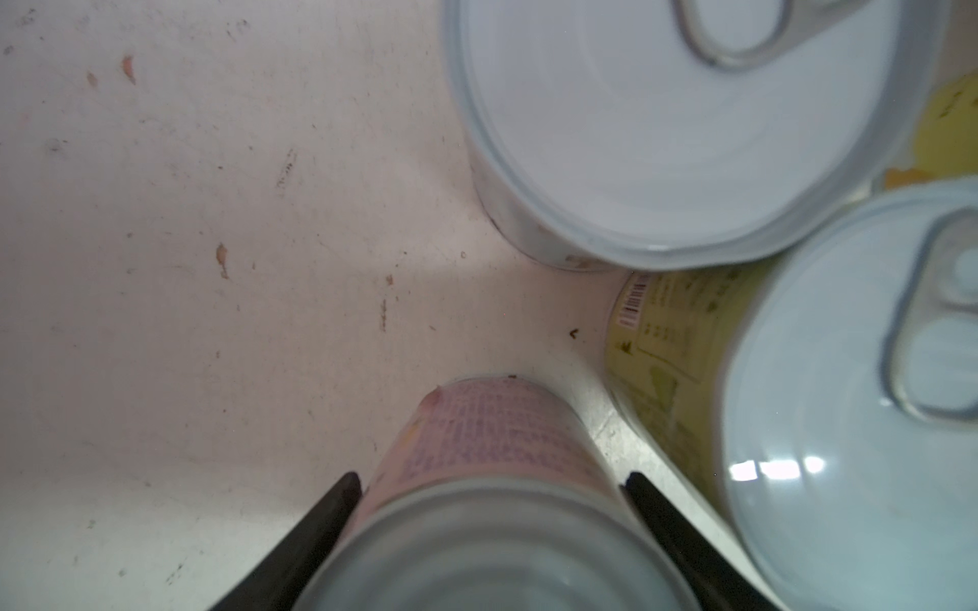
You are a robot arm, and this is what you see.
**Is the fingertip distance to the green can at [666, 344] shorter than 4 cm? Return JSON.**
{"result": false}

